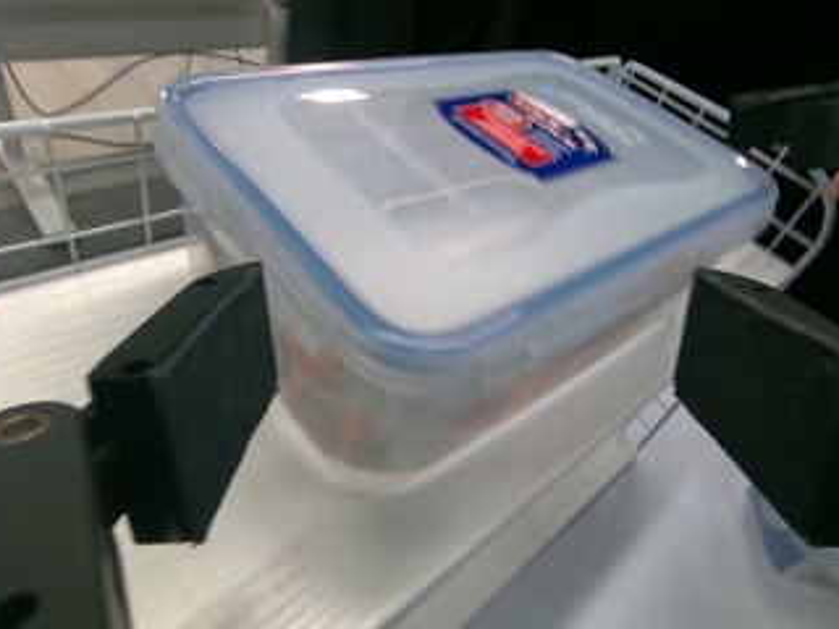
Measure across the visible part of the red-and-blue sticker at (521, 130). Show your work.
Real span ≈ 5.3 cm
Edges: (456, 98), (587, 164)
Span in pixels = √((587 − 456)² + (164 − 98)²) = 147 px
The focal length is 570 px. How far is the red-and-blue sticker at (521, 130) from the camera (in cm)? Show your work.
Depth = focal length × real span / span in pixels = 570 × 5.3 / 147 = 20.6 cm
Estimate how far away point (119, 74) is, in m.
1.84
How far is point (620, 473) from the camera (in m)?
0.43
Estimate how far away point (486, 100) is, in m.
0.21
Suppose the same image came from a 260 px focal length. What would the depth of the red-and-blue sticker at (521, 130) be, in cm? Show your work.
Depth = focal length × real span / span in pixels = 260 × 5.3 / 147 = 9.4 cm
